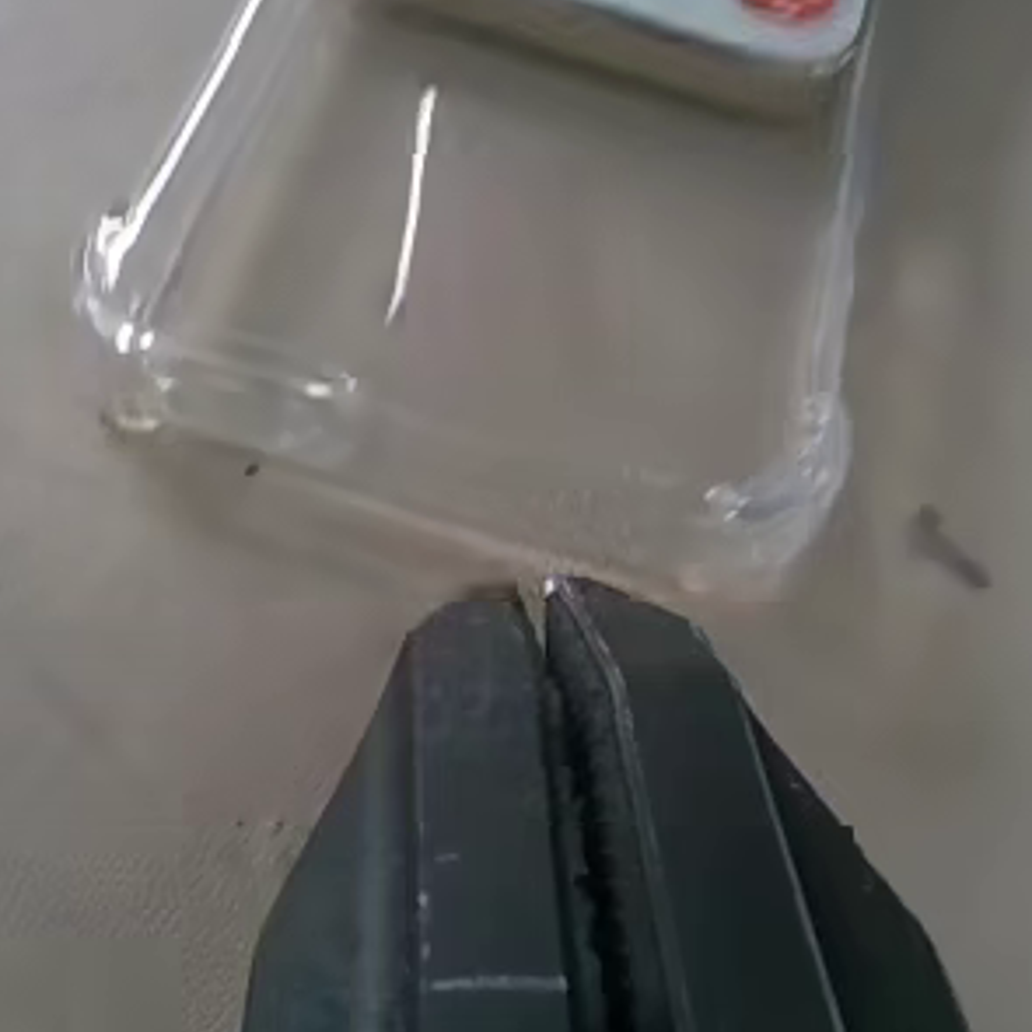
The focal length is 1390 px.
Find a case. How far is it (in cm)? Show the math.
Pixel: (488, 285)
Edge pixels: (183, 116), (841, 365)
Apparent size = sqrt((841 - 183)^2 + (365 - 116)^2) = 704 px
Physical size ≈ 6.3 cm
Distance = focal length * physical size / apparent size = 1390 * 6.3 / 704 = 12.4 cm
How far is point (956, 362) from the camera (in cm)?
12.4
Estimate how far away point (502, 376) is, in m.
0.12
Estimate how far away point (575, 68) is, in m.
0.14
